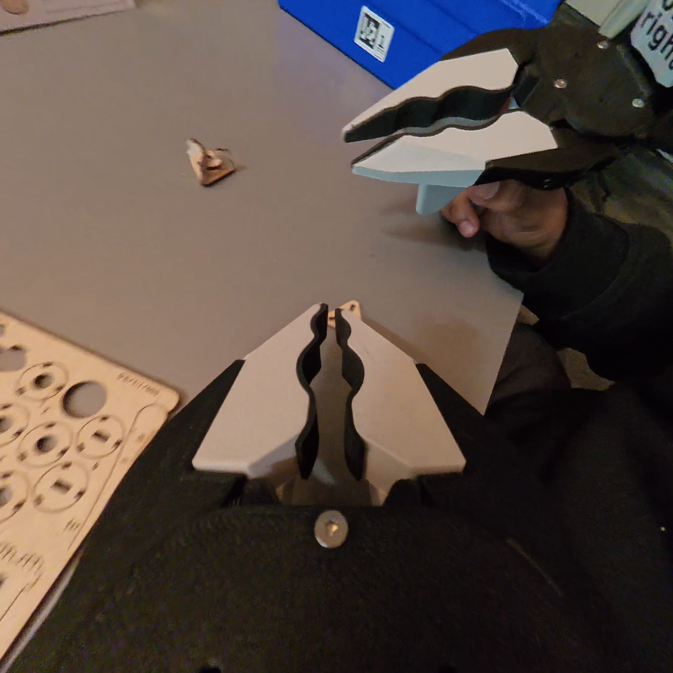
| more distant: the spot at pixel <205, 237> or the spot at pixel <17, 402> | the spot at pixel <205, 237> |
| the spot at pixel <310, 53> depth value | 320 millimeters |
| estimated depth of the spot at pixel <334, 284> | 200 millimeters |
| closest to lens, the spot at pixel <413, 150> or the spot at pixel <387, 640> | the spot at pixel <387, 640> |
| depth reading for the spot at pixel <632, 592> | 124 millimeters |
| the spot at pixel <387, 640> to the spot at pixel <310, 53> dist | 461 millimeters |
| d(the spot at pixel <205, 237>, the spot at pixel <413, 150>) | 135 millimeters |
